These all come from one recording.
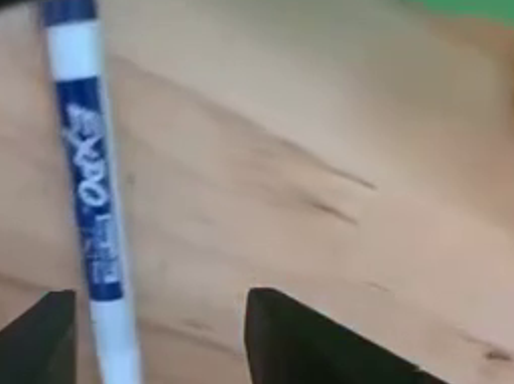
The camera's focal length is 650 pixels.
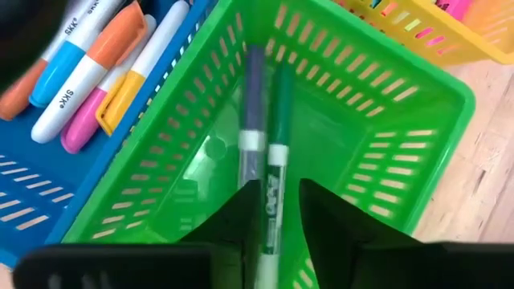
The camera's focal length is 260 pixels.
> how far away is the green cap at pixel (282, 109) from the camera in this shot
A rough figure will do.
~6 inches
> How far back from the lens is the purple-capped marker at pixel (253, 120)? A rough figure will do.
~6 inches
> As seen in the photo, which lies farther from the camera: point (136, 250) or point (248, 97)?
point (248, 97)
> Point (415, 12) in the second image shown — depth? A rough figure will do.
~4 inches
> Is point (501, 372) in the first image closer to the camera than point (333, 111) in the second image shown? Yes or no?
no
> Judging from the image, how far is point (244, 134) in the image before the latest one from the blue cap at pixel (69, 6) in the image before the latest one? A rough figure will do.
~2 inches
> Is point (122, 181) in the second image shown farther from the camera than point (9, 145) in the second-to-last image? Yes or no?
no
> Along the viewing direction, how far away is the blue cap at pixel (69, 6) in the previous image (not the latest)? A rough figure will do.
~5 inches
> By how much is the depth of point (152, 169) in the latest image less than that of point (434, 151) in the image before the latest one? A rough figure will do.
3 inches
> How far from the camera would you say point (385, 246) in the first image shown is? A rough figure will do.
~7 inches
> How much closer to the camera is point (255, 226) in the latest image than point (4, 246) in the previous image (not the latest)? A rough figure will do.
2 inches
